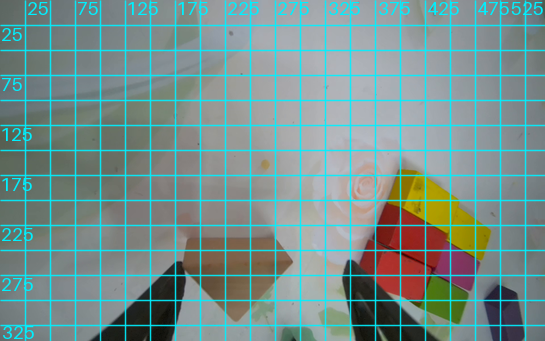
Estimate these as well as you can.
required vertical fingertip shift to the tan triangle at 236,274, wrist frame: Down by 0.2 centimetres.
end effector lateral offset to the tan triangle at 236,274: Left by 1.6 centimetres.
